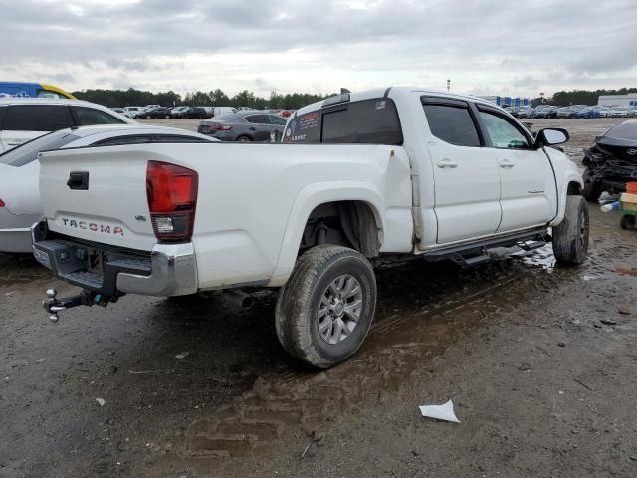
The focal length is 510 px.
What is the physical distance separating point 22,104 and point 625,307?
28.7 feet

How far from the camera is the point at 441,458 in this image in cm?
263

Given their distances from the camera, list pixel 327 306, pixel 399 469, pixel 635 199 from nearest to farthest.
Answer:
pixel 399 469 < pixel 327 306 < pixel 635 199

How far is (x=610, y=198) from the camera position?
10.1 metres

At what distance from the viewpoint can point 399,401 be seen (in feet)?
10.3

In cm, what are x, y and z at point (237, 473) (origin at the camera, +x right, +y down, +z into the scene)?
(-40, 116, 254)

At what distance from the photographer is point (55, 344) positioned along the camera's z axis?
13.5 feet

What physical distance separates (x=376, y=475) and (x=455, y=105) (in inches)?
132

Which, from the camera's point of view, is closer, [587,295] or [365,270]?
[365,270]

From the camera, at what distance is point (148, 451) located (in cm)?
273

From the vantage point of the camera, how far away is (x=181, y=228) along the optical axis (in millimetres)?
2734

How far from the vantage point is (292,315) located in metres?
3.27

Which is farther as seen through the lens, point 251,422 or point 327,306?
point 327,306

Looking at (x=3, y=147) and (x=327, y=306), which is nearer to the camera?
(x=327, y=306)

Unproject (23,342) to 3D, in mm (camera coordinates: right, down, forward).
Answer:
(-2385, 833, 4160)

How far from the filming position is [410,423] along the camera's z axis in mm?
2928

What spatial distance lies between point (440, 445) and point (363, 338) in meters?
1.14

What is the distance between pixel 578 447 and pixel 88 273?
3.08 metres

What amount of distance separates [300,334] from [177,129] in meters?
4.19

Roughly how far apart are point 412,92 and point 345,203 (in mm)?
1162

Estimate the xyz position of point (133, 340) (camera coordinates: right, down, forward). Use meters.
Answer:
(-1.50, 0.82, 4.19)

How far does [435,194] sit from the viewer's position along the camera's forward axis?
4.07m

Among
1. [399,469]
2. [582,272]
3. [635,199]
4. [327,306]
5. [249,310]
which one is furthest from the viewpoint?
[635,199]
